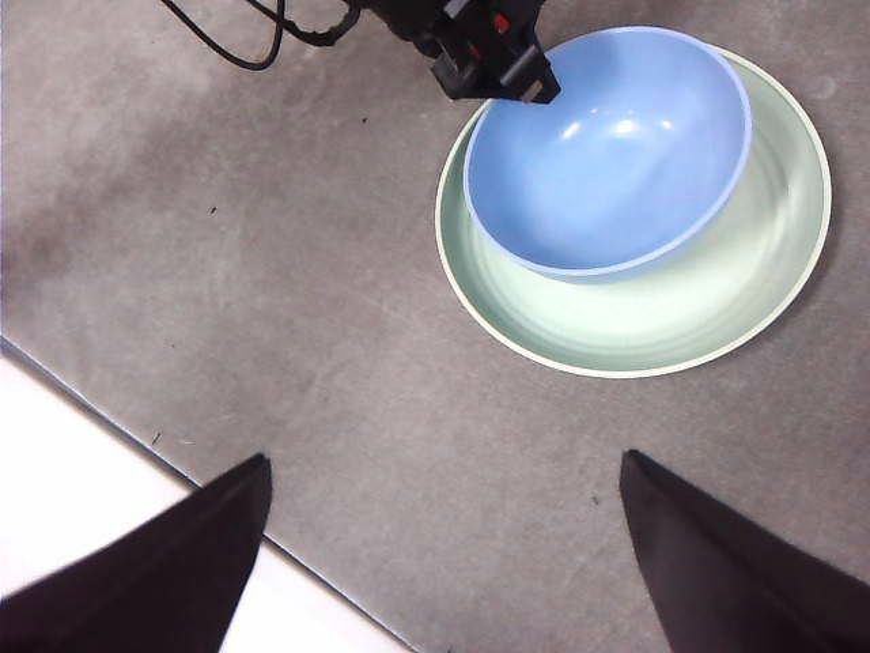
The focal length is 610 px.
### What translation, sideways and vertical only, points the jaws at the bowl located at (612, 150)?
Right by 9.6 cm and up by 3.7 cm.

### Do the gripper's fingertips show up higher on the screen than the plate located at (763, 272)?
No.

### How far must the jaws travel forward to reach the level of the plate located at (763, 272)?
19.7 cm.

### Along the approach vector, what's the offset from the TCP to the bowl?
26.5 cm.

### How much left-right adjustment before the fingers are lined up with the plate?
Right by 16.1 cm.

